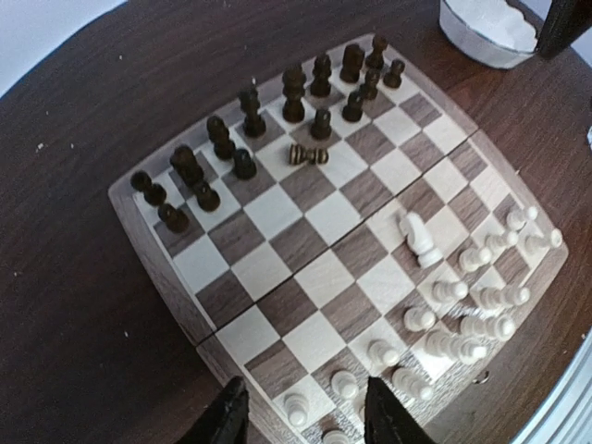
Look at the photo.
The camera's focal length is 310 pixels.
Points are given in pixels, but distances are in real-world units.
(1) I want to know how far pixel (124, 342) is from pixel (358, 326).
Solution: ~18.1 cm
(2) Find the depth of pixel (440, 356).
Solution: ~18.3 cm
(3) Can you tell if pixel (358, 326) is more than 12 cm away from the camera?
Solution: yes
(4) Pixel (506, 128) and pixel (569, 278): which of them is farther from the lens?
Solution: pixel (506, 128)
(5) Pixel (124, 342) is how far from the camera?
Solution: ~20.9 cm
(6) How far does pixel (270, 169) lie from the point of view of this shot?
Solution: ~22.1 cm
(7) Under 53 cm from the camera, pixel (170, 74)?
Solution: yes
